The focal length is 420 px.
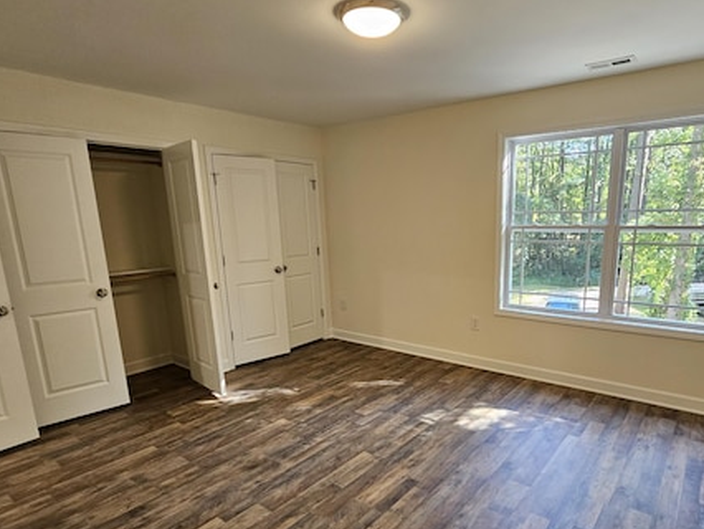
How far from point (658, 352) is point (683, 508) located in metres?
1.36

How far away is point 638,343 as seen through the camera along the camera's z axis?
116 inches

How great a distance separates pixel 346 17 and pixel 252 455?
253 centimetres

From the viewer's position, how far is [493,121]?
3666 mm

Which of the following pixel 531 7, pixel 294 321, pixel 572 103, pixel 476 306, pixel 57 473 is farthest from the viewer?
pixel 294 321

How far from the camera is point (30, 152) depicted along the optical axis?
326 cm

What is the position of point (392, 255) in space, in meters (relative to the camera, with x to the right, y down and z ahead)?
(0.48, -0.08, 4.61)

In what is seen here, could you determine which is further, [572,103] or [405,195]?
[405,195]

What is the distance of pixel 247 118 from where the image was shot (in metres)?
4.51

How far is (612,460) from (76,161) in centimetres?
414

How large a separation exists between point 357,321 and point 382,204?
1.44 meters

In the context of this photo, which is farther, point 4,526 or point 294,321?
point 294,321

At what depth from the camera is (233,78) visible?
334 centimetres

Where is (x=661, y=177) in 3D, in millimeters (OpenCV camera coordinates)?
(2307, -642, 2882)

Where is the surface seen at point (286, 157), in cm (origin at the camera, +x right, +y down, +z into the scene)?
(-65, -112, 483)

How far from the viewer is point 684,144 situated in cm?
277

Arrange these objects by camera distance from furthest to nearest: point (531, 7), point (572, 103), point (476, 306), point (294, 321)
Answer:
point (294, 321), point (476, 306), point (572, 103), point (531, 7)

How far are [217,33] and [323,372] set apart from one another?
9.25ft

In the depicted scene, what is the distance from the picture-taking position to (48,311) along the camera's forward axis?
3.36 meters

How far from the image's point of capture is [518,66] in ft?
9.51

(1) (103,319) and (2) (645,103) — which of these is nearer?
(2) (645,103)

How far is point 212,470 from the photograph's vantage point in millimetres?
2577

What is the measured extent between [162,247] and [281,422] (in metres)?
2.42
